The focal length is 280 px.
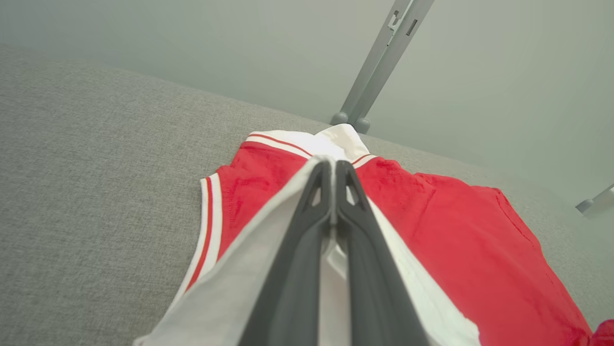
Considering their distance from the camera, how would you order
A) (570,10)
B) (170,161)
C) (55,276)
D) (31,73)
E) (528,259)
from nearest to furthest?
(55,276) < (170,161) < (31,73) < (528,259) < (570,10)

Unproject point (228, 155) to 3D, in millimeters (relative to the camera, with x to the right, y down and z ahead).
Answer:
(-77, -18, 277)

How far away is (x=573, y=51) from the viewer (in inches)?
23.15

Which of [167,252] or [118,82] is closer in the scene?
[167,252]

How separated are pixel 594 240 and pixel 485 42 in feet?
1.486

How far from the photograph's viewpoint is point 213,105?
34.3cm

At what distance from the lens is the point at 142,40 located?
21.69 inches

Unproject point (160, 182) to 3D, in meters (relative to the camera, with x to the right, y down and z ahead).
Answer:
(-0.117, 0.008, 0.227)

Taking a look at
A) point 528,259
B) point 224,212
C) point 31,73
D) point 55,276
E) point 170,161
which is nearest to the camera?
point 55,276

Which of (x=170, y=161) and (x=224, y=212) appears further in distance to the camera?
(x=170, y=161)

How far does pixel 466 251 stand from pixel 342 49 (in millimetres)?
473

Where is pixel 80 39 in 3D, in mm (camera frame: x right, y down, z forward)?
(-453, -266, 541)

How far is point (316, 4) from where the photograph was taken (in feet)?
1.721

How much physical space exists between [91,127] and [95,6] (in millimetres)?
428

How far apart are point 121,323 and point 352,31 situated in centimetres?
59.1

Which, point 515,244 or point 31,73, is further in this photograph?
point 515,244

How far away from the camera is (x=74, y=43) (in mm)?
545

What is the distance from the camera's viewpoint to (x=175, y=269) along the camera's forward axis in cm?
18.8

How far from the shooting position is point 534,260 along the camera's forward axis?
313 mm

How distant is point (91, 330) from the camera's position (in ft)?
0.499

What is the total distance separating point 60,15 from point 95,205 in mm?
550

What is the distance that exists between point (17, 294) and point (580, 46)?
38.31 inches

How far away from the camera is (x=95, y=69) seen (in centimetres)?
31.8
